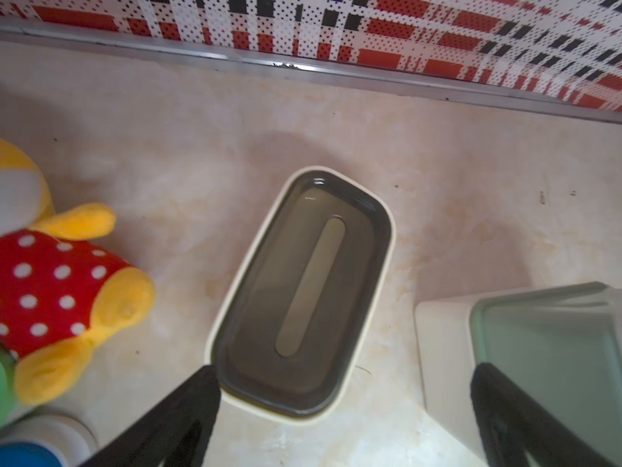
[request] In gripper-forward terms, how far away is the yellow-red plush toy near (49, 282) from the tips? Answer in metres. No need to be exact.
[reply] 0.08 metres
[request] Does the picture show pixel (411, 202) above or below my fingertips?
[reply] above
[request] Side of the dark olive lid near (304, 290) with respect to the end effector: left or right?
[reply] left
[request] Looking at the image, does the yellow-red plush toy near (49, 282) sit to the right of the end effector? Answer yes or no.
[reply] no
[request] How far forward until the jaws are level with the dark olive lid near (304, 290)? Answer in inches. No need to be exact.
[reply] 5 inches
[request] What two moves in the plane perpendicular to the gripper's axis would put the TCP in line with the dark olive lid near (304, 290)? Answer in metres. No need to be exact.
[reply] 0.04 metres to the left / 0.06 metres down
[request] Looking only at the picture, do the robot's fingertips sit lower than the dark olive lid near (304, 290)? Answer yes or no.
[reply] yes
